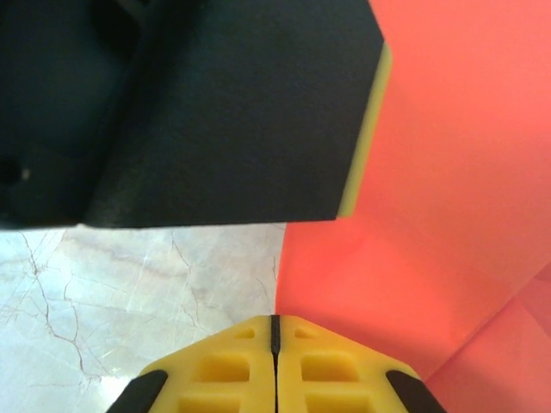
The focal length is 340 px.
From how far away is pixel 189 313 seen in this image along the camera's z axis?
12.2cm

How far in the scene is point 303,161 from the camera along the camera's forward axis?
0.052m

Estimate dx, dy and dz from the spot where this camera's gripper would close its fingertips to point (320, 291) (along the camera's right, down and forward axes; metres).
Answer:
(0.014, -0.009, 0.011)

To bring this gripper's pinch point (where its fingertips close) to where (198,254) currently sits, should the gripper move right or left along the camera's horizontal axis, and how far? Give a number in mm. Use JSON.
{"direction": "left", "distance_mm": 30}

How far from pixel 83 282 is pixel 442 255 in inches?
5.38

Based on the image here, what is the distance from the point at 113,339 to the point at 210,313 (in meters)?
0.038

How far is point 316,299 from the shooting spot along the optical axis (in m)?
0.103

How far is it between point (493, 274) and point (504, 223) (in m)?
0.017

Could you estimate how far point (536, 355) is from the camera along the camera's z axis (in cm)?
9.4

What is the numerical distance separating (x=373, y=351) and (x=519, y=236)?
6.8 centimetres

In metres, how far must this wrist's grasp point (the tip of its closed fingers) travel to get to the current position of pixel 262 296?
0.028

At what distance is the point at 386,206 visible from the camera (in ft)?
0.364

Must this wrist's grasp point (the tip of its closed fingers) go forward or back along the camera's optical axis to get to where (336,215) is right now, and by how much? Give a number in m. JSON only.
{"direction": "back", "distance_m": 0.034}

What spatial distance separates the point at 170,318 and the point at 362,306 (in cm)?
6.8

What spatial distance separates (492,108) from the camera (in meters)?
0.114

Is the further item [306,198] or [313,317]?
[313,317]

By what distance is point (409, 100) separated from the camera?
4.78 inches

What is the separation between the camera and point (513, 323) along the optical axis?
98 mm

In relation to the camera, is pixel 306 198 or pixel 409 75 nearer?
pixel 306 198

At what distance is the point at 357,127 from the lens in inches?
2.38

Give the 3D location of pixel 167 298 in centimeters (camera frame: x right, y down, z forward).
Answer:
(-3.9, 3.4, 12.7)

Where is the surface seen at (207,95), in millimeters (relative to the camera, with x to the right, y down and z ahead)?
(-8, -14, 41)

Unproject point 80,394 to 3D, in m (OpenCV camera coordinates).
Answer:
(-0.066, 0.065, 0.116)

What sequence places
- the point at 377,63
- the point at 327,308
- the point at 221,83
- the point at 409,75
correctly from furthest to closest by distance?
the point at 409,75
the point at 327,308
the point at 377,63
the point at 221,83

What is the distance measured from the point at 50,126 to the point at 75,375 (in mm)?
117

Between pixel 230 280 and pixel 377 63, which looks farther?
pixel 230 280

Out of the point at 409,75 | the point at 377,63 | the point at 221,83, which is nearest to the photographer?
the point at 221,83
